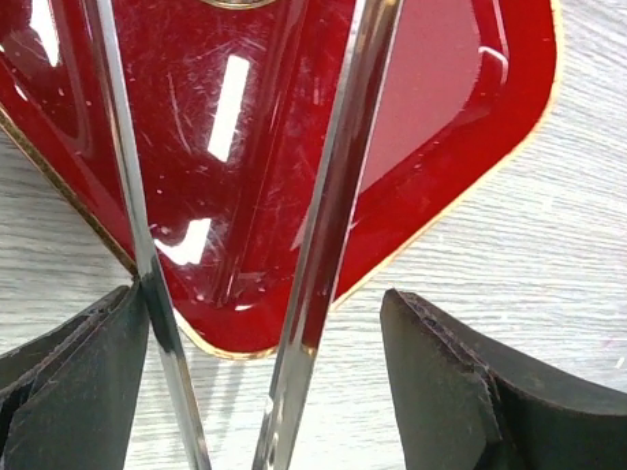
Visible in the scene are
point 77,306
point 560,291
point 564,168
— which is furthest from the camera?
point 560,291

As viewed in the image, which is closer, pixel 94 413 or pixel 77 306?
pixel 94 413

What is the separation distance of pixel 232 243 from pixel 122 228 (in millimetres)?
42

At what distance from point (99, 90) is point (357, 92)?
73 mm

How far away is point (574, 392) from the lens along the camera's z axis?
0.080 meters

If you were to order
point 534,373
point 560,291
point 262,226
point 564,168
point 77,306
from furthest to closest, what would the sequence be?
point 560,291
point 564,168
point 262,226
point 77,306
point 534,373

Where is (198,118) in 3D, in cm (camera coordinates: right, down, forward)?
(-3.4, -3.4, 15.7)

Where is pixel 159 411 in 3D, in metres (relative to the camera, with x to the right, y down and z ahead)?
(-0.056, 0.064, 0.191)

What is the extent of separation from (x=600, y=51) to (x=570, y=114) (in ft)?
0.098

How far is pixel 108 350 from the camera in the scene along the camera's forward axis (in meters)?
0.111

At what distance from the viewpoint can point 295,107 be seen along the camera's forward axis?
0.565 feet

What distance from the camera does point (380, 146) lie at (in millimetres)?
199

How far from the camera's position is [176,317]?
0.164 metres

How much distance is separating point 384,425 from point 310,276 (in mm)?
172

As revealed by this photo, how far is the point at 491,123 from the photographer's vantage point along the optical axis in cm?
21.3

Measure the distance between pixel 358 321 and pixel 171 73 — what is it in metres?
0.130

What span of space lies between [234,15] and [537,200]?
0.590 feet

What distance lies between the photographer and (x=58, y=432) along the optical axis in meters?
0.084

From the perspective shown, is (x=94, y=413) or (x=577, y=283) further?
(x=577, y=283)

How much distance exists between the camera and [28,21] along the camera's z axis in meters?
0.124

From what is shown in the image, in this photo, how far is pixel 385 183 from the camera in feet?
0.674

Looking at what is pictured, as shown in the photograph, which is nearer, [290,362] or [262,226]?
[290,362]

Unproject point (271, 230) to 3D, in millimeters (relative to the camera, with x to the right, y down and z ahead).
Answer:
(-15, -2, 184)
